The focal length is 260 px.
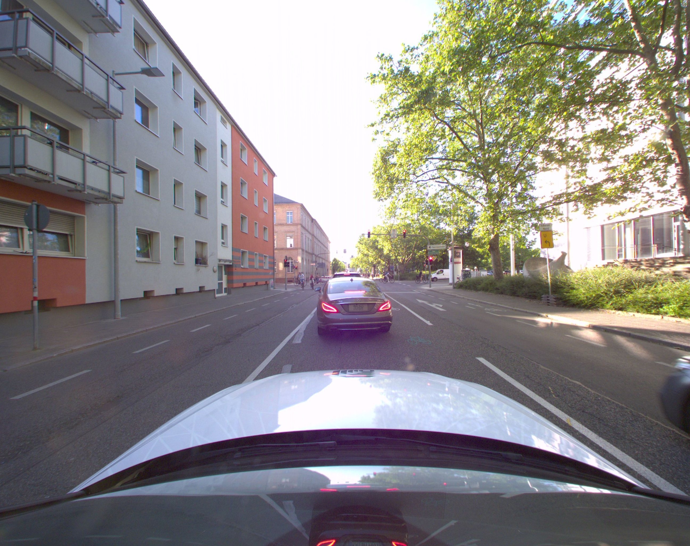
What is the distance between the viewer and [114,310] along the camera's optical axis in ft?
30.8

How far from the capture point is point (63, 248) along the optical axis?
8154 millimetres

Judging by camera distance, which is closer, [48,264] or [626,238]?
[48,264]

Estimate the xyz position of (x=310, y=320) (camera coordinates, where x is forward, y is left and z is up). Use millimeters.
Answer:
(8741, 1320, -1616)

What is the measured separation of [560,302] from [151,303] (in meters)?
17.2

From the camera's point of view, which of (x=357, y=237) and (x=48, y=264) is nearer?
(x=48, y=264)

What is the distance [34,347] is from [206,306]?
7.00 m

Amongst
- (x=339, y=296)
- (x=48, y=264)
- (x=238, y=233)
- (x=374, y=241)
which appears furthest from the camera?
(x=374, y=241)

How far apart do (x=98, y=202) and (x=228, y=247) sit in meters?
9.45

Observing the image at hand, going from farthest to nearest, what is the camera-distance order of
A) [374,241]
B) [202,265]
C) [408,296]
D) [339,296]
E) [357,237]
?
[357,237], [374,241], [408,296], [202,265], [339,296]

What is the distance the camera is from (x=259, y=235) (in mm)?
23800

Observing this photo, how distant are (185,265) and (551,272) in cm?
1873

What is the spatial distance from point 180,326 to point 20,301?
3562 millimetres

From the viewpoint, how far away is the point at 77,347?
232 inches

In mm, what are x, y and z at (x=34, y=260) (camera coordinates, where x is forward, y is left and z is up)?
(6927, 8454, 300)

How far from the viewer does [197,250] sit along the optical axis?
1472 cm

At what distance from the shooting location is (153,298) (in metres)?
11.2

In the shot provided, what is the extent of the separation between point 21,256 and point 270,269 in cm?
1979

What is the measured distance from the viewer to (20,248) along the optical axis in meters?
6.96

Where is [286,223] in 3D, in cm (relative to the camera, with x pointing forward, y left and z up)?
(4484, 1099, 829)

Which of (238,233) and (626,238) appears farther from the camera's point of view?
(626,238)

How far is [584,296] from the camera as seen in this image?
963 cm

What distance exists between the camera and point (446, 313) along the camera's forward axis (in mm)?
9839
